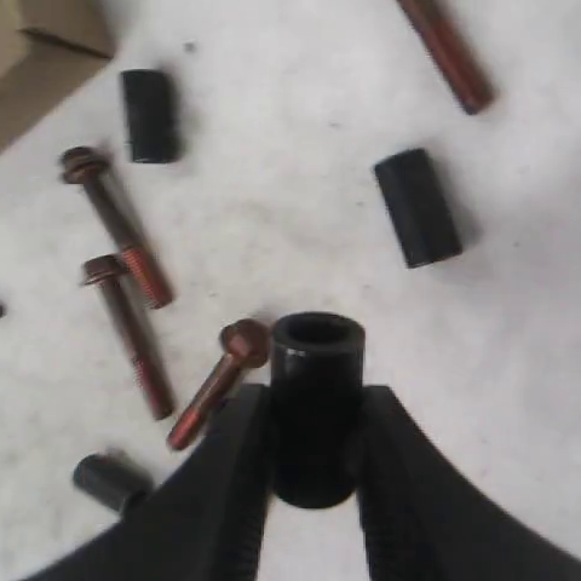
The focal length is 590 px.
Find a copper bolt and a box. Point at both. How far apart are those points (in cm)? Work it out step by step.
Copper bolt: at (84, 166), depth ≈ 24.3 cm
Box: at (6, 57), depth ≈ 22.2 cm
Difference across the image ≈ 4.2 cm
Depth difference = 24.3 − 22.2 = 2.1 cm
Total distance = √(difference across the image² + depth difference²) = √(4.2² + 2.1²) = 4.7 cm
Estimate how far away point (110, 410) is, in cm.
27.5
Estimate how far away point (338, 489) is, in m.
0.111
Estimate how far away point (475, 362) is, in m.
0.186
